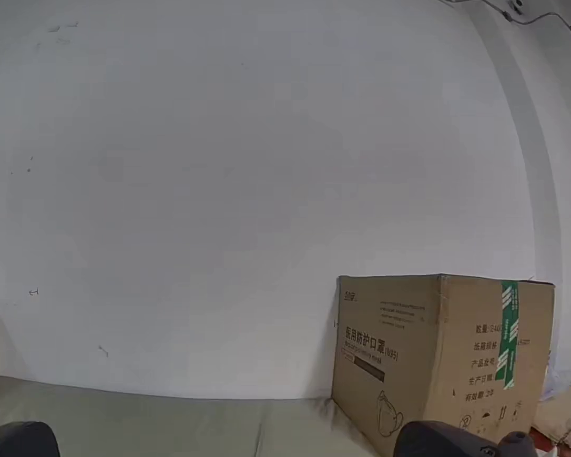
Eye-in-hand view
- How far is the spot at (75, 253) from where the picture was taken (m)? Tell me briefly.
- Somewhere near 0.975 m.
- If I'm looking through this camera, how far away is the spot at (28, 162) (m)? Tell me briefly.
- Close to 0.985 m.
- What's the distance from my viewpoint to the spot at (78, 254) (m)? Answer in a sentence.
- I'd estimate 0.977 m.
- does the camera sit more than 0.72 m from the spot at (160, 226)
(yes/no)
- Yes
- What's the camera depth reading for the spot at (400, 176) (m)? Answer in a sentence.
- It's roughly 1.307 m from the lens.
